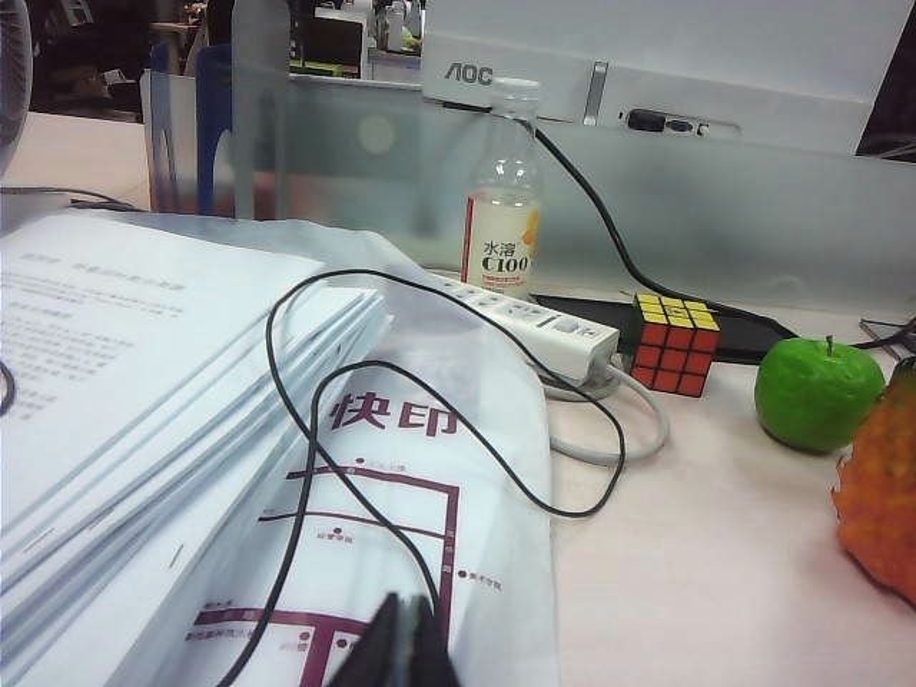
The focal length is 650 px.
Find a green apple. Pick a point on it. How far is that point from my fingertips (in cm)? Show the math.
Where the fingertips would meet: at (406, 605), depth ≈ 9.5 cm
Green apple: at (817, 394), depth ≈ 42.6 cm
Ahead = object depth - fingertip depth = 42.6 - 9.5 = 33.1 cm
Right of the fingertips ≈ 23.6 cm
Down from the fingertips ≈ -0.6 cm
Distance = √(ahead² + right² + down²) = √(33.1² + 23.6² + (-0.6)²) = 40.7 cm
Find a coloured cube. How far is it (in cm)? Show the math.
Position in the image: (673, 344)
Edge pixels: (663, 391), (680, 300)
Apparent size = √((680 - 663)² + (391 - 300)²) = 93 px
Actual size ≈ 7.5 cm
Depth = focal length × actual size / apparent size = 650 × 7.5 / 93 = 52.4 cm
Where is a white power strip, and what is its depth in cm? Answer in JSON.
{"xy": [537, 325], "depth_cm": 48.7}
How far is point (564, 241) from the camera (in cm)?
68.0
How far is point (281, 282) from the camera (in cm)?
39.9
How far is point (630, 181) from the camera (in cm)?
65.6
